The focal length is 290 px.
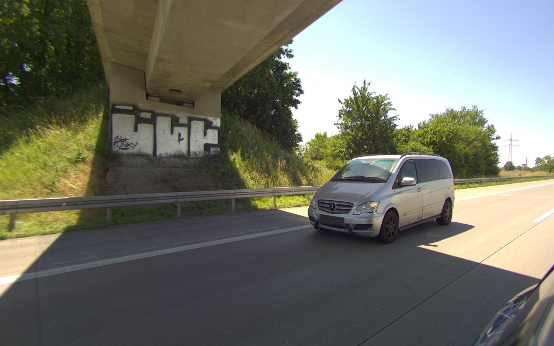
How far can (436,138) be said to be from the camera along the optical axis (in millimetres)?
32924

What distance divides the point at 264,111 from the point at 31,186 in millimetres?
17280

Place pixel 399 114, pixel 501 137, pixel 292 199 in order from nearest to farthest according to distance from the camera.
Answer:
pixel 292 199 → pixel 399 114 → pixel 501 137

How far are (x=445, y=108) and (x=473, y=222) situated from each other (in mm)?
52954

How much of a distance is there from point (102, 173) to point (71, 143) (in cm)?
243

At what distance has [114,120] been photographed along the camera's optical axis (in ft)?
44.8

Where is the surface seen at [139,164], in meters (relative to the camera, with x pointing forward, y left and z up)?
(13.59, 6.49, 0.36)

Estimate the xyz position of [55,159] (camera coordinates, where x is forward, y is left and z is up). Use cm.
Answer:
(1115, 861, 50)

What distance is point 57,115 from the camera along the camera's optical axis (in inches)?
599

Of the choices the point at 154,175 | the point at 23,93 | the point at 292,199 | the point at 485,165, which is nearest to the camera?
the point at 154,175

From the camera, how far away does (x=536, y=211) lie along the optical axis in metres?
10.6

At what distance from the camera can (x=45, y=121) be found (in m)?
14.2

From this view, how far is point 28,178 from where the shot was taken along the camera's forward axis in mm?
10321

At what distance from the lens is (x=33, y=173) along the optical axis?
10474mm

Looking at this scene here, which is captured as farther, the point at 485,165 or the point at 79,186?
the point at 485,165

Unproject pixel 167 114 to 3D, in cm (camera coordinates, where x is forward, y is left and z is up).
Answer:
(1526, 583, 297)

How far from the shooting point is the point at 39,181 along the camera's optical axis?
10168mm

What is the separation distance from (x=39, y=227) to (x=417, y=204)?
8.82 meters

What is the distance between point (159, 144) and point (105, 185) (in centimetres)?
455

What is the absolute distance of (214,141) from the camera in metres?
17.1

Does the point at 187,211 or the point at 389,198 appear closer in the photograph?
the point at 389,198

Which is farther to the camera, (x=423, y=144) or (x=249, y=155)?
(x=423, y=144)

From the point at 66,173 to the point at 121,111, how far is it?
4.23m
